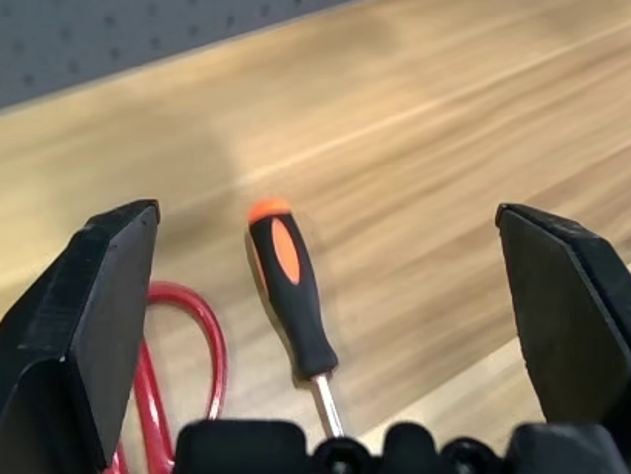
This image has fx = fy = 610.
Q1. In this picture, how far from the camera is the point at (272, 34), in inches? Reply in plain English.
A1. I'd say 14.7 inches.

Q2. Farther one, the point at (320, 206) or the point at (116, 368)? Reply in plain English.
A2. My answer is the point at (320, 206).

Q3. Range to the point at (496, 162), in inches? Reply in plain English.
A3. Somewhere near 13.8 inches.

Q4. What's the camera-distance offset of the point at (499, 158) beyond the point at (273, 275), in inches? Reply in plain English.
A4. 2.9 inches farther.

